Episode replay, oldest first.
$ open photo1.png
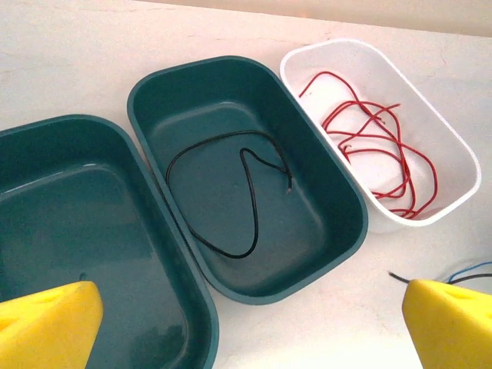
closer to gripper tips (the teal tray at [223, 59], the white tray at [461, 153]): teal tray
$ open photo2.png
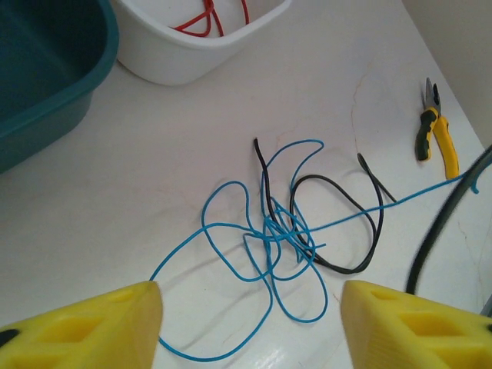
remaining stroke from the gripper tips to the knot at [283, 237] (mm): 127
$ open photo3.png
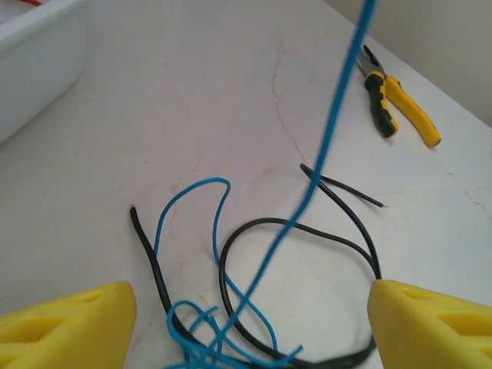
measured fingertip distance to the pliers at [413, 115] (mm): 309
